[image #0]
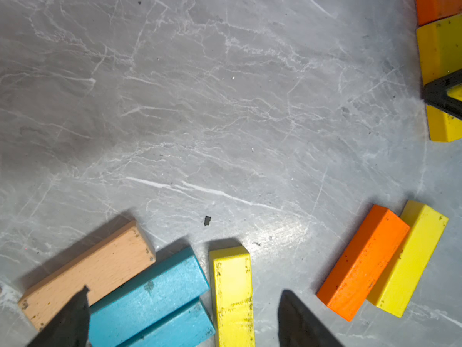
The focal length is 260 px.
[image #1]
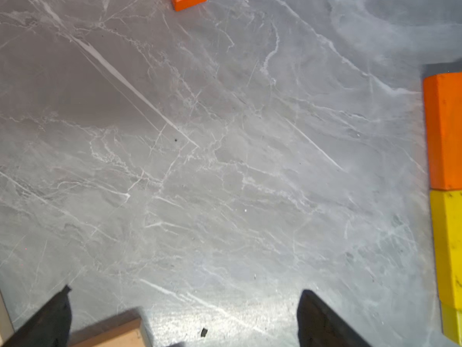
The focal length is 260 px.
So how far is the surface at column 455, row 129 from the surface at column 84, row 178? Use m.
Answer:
0.308 meters
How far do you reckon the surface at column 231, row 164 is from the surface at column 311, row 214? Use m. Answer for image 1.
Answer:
0.080 meters
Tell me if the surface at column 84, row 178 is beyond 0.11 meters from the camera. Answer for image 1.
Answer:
yes
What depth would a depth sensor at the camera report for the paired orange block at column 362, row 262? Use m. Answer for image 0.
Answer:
0.237 meters
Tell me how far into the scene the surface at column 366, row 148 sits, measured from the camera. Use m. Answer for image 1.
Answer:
0.247 meters
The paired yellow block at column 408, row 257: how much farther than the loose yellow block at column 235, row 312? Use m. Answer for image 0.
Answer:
0.046 meters
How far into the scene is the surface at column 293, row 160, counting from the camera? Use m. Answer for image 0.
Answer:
0.218 meters
